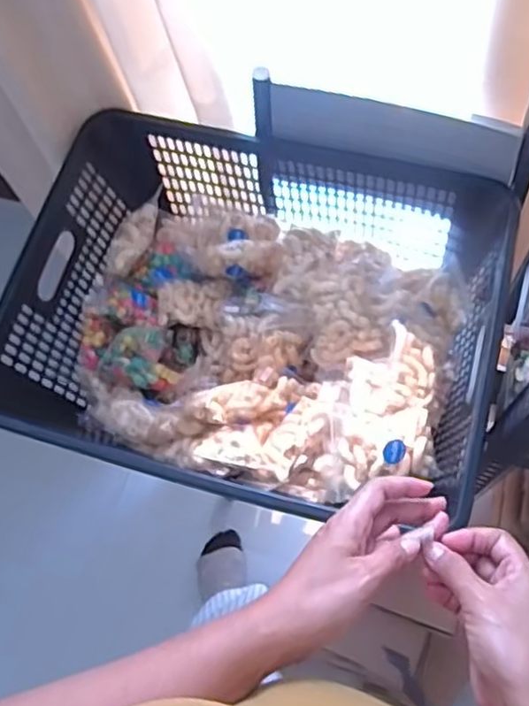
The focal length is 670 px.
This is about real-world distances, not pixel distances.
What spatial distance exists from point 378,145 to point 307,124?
8.7cm

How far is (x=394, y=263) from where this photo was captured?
2.992 feet

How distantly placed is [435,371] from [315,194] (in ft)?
0.931

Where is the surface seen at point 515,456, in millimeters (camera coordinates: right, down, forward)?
(275, 114, 723)

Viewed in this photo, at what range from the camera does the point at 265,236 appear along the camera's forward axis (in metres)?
0.932

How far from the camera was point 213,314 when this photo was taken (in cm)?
91.0

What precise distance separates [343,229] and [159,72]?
30.4 centimetres

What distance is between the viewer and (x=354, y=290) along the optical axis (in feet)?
2.695

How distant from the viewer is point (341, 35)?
718 mm

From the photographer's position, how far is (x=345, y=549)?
43.0 centimetres

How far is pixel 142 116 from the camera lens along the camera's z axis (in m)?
0.853

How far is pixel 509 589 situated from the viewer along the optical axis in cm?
43.3

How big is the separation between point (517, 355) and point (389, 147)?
0.930ft

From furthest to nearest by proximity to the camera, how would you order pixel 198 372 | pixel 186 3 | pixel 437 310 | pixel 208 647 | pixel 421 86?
pixel 198 372 → pixel 437 310 → pixel 421 86 → pixel 186 3 → pixel 208 647

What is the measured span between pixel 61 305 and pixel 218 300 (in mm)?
199

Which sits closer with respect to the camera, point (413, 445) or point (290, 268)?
point (413, 445)

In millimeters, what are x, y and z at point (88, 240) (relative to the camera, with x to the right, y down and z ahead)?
(-227, -147, 889)

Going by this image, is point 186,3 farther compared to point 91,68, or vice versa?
point 91,68

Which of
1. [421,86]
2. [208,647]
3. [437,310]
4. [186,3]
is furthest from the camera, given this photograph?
[437,310]

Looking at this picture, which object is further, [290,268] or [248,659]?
[290,268]

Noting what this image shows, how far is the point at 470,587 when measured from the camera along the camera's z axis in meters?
0.434

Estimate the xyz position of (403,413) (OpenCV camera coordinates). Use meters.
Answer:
(0.162, 0.070, 0.773)

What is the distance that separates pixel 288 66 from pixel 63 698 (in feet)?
2.051
